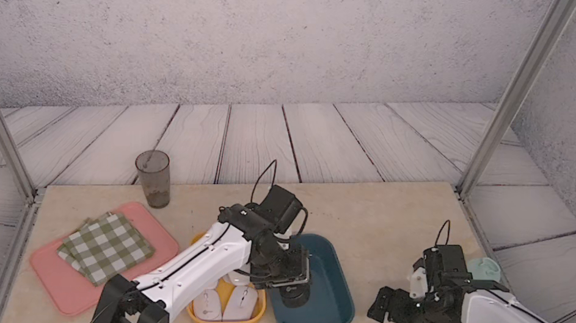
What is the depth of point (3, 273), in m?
1.125
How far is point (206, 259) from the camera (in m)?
0.617
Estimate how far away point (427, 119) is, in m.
1.118
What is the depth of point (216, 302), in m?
0.984
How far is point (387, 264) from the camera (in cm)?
108.7
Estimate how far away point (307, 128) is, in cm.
113.7
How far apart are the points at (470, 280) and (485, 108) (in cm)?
58.9
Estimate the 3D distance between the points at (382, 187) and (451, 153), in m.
0.187
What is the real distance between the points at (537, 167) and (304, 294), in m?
0.598
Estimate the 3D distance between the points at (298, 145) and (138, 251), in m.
0.482
